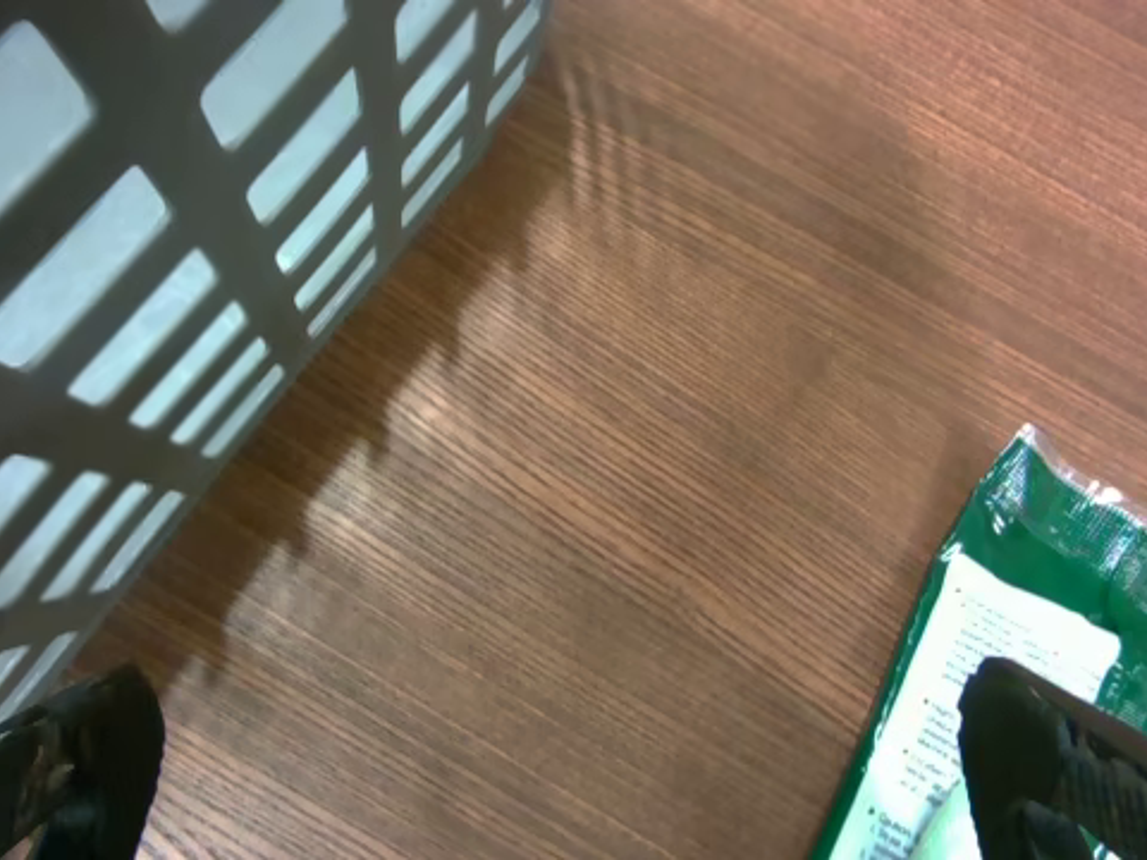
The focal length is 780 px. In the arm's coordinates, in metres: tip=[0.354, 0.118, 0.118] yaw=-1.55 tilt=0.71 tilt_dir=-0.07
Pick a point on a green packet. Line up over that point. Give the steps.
Green packet: pixel (1076, 588)
Spot straight below the gripper: (526, 661)
Gap right in the image ≈ 0.165 m
Gap up in the image ≈ 0.023 m
Image right, in the arm's axes = (cos(yaw), sin(yaw)) = (cos(-1.55), sin(-1.55)) = (0.021, -1.000)
Image up, in the arm's axes = (-sin(yaw), cos(yaw)) = (1.000, 0.021)
Move = gap right * image right + gap up * image up = 0.165 * (0.021, -1.000) + 0.023 * (1.000, 0.021) = (0.026, -0.165) m
Goal = tip + move = (0.354, 0.118) + (0.026, -0.165) = (0.380, -0.047) m
Length of the move = sqrt(0.026^2 + (-0.165)^2) = 0.167 m
Lined up before the move (within 0.02 m)? 0.167 >= 0.02, so no
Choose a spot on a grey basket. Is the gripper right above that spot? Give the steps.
Grey basket: pixel (125, 180)
Spot straight below the gripper: (526, 661)
Gap right in the image ≈ -0.053 m
Gap up in the image ≈ 0.060 m
Image right, in the arm's axes = (cos(yaw), sin(yaw)) = (cos(-1.55), sin(-1.55)) = (0.021, -1.000)
Image up, in the arm's axes = (-sin(yaw), cos(yaw)) = (1.000, 0.021)
Move = gap right * image right + gap up * image up = -0.053 * (0.021, -1.000) + 0.060 * (1.000, 0.021) = (0.059, 0.054) m
Goal = tip + move = (0.354, 0.118) + (0.059, 0.054) = (0.413, 0.172) m
Length of the move = sqrt(0.059^2 + 0.054^2) = 0.080 m
Lined up (within 0.02 m)? 0.080 >= 0.02, so no
